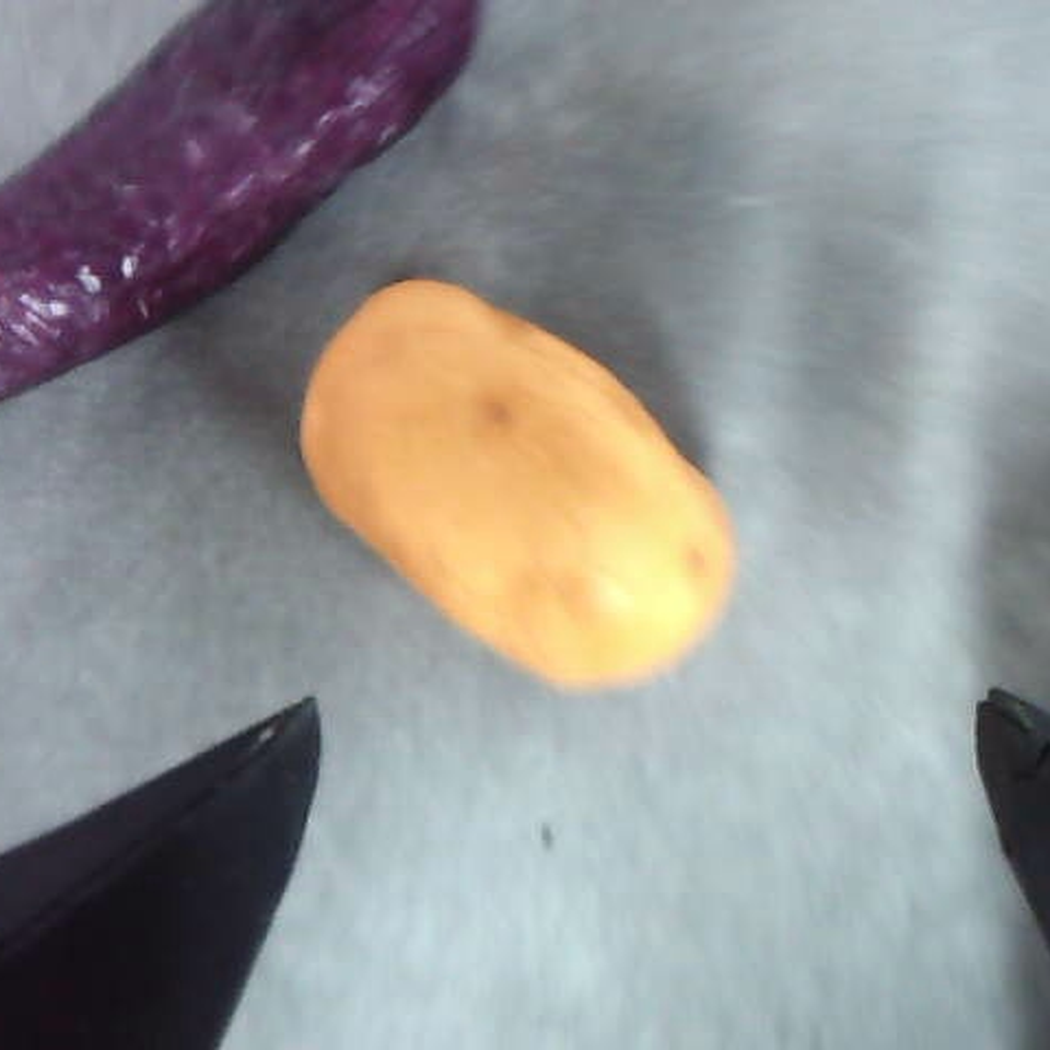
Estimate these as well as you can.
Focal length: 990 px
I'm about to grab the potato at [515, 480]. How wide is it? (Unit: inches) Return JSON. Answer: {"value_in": 2.3}
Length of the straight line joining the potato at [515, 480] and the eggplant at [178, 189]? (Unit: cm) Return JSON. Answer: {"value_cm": 8.9}
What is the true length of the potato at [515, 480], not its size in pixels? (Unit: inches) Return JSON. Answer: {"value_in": 3.8}
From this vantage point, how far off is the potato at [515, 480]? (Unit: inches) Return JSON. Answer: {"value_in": 7.2}
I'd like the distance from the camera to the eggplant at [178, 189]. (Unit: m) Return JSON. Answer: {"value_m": 0.195}
